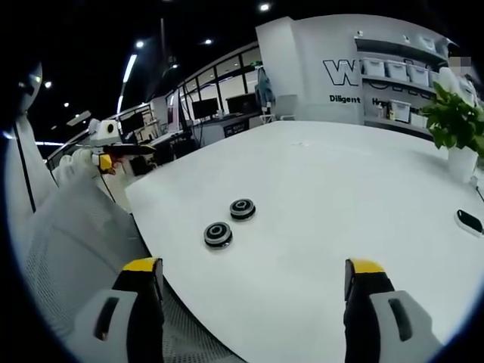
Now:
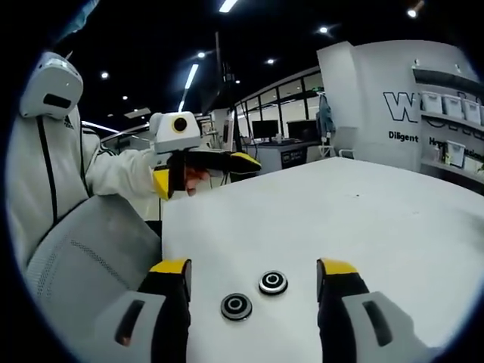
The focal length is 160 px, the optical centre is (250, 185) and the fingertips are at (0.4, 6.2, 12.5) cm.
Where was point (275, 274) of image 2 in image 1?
[243, 201]
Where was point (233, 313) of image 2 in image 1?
[215, 238]
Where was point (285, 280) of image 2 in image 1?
[252, 205]
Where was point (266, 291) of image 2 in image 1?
[238, 215]
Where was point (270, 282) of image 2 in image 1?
[239, 206]
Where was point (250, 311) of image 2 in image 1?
[230, 234]
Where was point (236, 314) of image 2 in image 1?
[218, 238]
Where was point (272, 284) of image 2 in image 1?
[241, 208]
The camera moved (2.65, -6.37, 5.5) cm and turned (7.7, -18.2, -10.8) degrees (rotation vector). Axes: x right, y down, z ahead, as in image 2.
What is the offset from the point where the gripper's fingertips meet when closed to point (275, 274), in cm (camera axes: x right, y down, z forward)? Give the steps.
In image 1: (243, 201)
Lens distortion: too large to triangulate
Depth by eye ≈ 21.2 cm
Right of the camera ≈ 3.8 cm
Down from the camera ≈ 13.4 cm
From the fingertips = (right, down, depth) - fingertips = (3.8, 13.4, 21.2) - (0.4, 6.2, 12.5) = (3.4, 7.2, 8.7) cm
Is that point where the fingertips would close? no
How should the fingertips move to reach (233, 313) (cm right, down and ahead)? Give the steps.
In image 1: (215, 238)
Lens distortion: too large to triangulate
Depth by eye ≈ 15.6 cm
Right of the camera ≈ -2.2 cm
Down from the camera ≈ 16.4 cm
From the fingertips = (right, down, depth) - fingertips = (-2.2, 16.4, 15.6) - (0.4, 6.2, 12.5) = (-2.6, 10.2, 3.1) cm
Is that point where the fingertips would close? no
